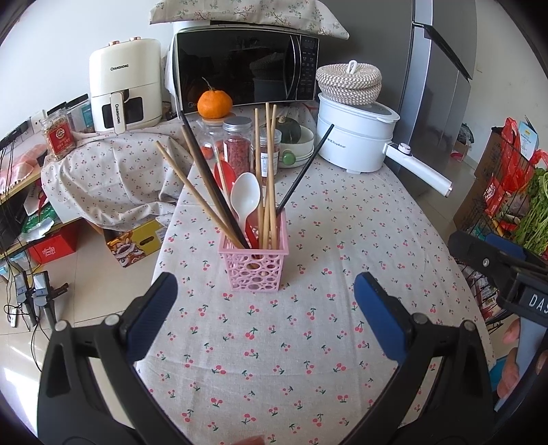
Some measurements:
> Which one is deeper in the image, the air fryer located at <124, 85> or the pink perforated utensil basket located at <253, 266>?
The air fryer.
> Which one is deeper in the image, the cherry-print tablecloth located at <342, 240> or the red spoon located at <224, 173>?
The cherry-print tablecloth.
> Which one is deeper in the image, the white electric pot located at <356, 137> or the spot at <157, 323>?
The white electric pot located at <356, 137>.
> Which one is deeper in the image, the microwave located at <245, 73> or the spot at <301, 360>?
The microwave located at <245, 73>.
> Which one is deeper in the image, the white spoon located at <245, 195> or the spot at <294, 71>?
The spot at <294, 71>.
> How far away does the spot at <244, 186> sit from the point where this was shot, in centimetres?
Approximately 25.5 centimetres.
